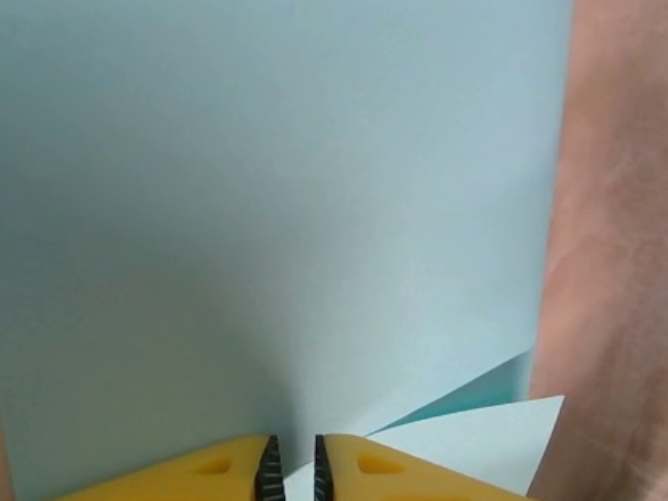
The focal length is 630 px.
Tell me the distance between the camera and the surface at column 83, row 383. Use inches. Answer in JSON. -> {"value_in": 2.8}
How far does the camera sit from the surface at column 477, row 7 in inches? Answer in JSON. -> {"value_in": 4.0}
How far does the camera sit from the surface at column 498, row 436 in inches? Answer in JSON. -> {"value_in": 5.5}
